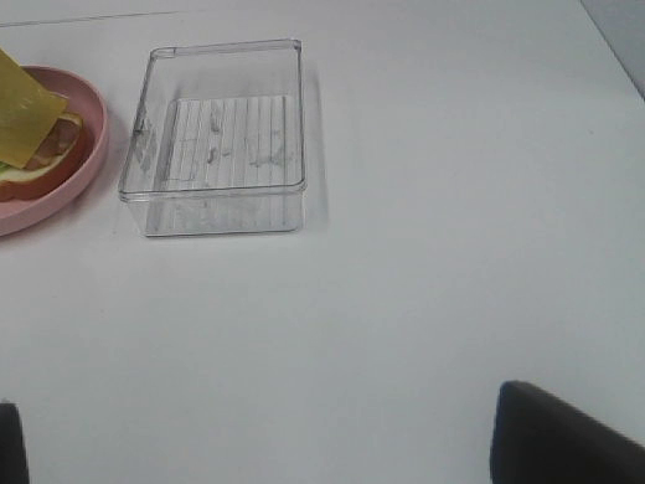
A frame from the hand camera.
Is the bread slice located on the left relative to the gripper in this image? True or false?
true

